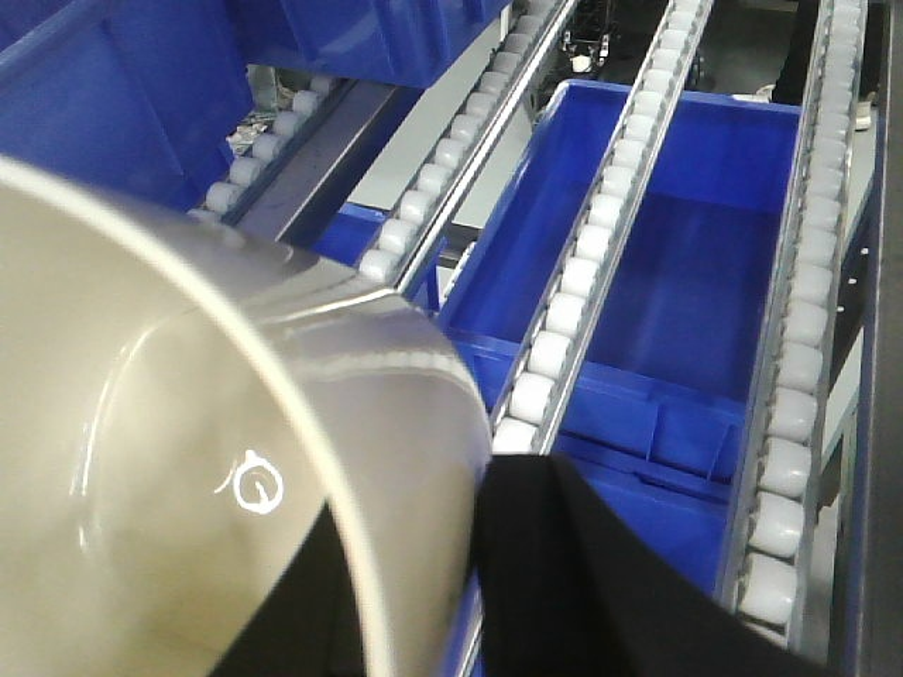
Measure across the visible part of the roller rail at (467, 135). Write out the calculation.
Actual span ≈ 4.6 cm
Endpoints: (448, 125), (493, 150)
Apparent span = √((493 - 448)² + (150 - 125)²) = 51 px
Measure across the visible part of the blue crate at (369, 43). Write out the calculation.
Actual span ≈ 20.7 cm
Endpoints: (240, 43), (470, 43)
Apparent span = 470 - 240 = 230 px
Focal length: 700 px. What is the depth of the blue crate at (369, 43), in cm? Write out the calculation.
Depth = focal length · actual span / apparent span = 700 · 20.7 / 230 = 63.0 cm
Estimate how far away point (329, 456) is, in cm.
7.0
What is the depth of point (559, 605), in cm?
8.2
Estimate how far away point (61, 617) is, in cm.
14.8
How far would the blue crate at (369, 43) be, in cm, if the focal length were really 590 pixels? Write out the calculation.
Depth = focal length · actual span / apparent span = 590 · 20.7 / 230 = 53.1 cm
